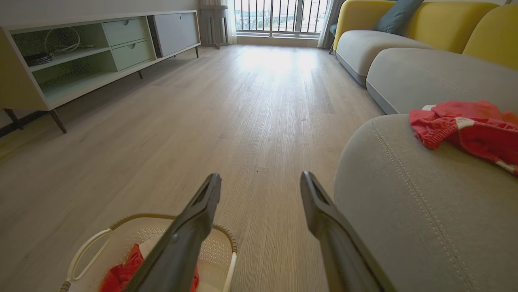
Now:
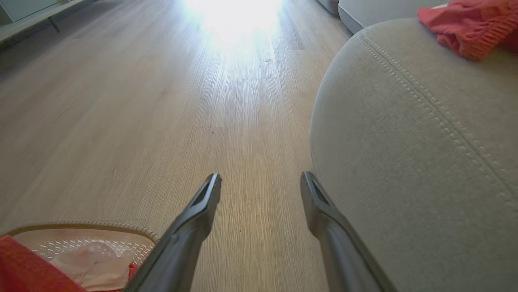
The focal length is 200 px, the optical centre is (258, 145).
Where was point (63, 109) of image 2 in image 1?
[146, 138]
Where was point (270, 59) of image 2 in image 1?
[305, 119]
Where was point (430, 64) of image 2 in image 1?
[405, 148]
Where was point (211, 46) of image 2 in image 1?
[258, 104]
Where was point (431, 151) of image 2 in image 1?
[399, 193]
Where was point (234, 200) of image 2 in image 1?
[271, 225]
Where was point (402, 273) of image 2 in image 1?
[385, 263]
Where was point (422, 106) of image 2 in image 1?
[397, 170]
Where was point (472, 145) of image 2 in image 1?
[416, 191]
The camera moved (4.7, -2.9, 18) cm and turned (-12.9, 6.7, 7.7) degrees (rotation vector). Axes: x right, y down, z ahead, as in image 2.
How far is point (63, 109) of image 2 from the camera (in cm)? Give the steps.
In image 1: (146, 138)
Lens distortion: too large to triangulate
Estimated depth ≈ 73.1 cm
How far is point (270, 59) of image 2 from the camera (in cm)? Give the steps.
In image 1: (305, 119)
Lens distortion: small
Corrected for the turn = (305, 119) rotated by (12.9, -6.7, -7.7) degrees = (276, 67)
Shift in y = 67 - 59 = 8 px, too small to triangulate
Estimated depth ≈ 96.9 cm
